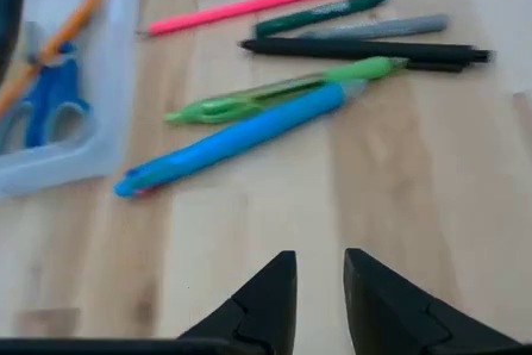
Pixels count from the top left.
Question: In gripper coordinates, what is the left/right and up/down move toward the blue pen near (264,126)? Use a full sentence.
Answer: To center the blue pen near (264,126) on the tool axis, the gripper moves 2.2 cm left and 2.3 cm up.

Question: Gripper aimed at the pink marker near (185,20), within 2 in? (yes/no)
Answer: No

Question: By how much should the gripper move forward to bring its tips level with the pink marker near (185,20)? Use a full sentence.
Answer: Along where the gripper points, the separation between its tips and the pink marker near (185,20) is 20.1 cm.

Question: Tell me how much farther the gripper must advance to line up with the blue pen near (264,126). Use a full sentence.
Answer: The remaining forward travel before the fingers are even with the blue pen near (264,126) is 10.9 cm.

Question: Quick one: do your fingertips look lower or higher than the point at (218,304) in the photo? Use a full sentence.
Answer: In the photo, the fingertips appear higher than the point at (218,304).

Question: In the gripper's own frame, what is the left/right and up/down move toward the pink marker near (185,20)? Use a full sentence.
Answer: In gripper coordinates, pointing the fingers straight at the pink marker near (185,20) calls for a shift of 8.3 cm left and 8.3 cm up.

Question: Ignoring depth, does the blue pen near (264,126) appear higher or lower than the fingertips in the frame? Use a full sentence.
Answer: The blue pen near (264,126) is higher in the frame.

